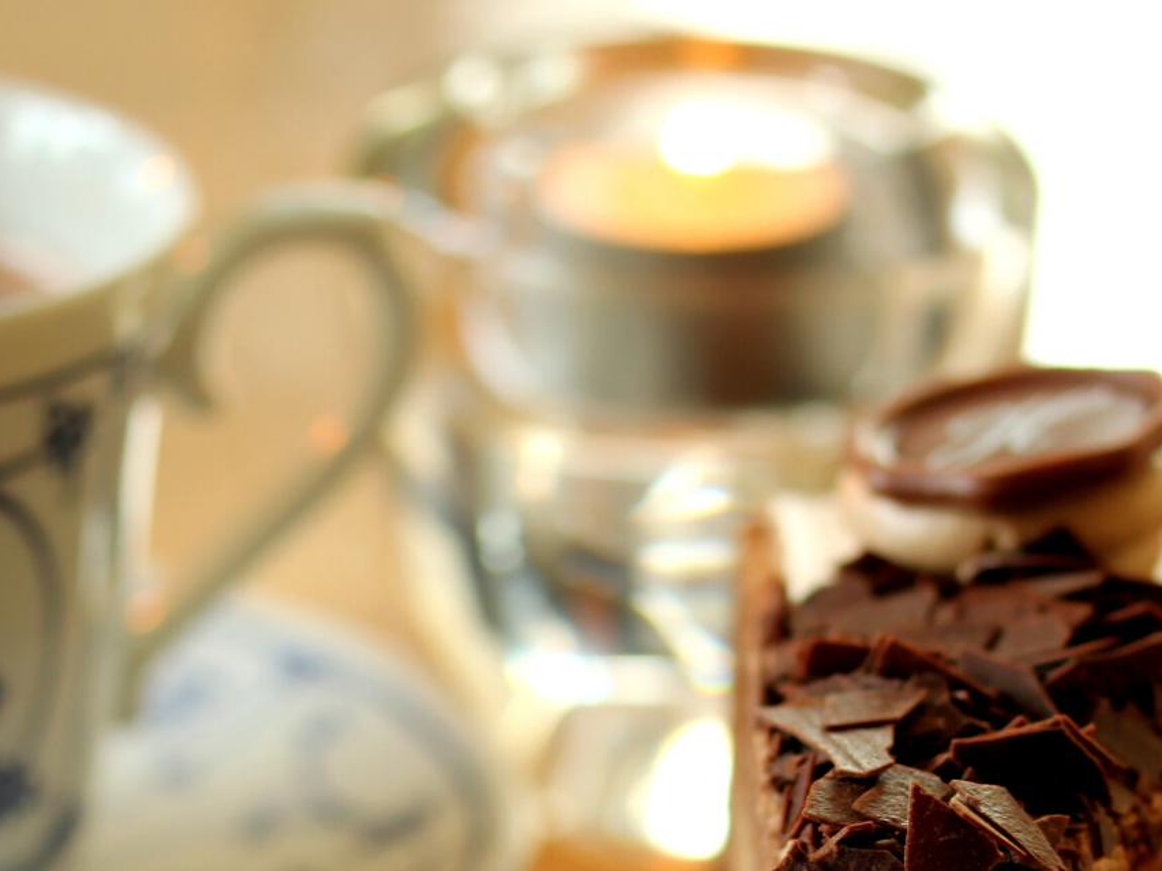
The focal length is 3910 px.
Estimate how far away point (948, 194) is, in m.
0.431
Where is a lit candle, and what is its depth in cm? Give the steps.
Position in the image: (703, 181)
Edge pixels: (540, 192), (840, 171)
Apparent size = √((840 − 540)² + (192 − 171)²) = 301 px
Actual size ≈ 3.3 cm
Depth = focal length × actual size / apparent size = 3910 × 3.3 / 301 = 42.9 cm
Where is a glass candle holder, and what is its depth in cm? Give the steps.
Position in the image: (668, 367)
Edge pixels: (550, 814), (778, 53)
Apparent size = √((778 − 550)² + (814 − 53)²) = 794 px
Actual size ≈ 8.8 cm
Depth = focal length × actual size / apparent size = 3910 × 8.8 / 794 = 43.3 cm
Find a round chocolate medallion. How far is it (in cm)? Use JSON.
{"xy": [1016, 435], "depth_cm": 36.4}
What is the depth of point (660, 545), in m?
0.439
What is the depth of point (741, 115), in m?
0.437
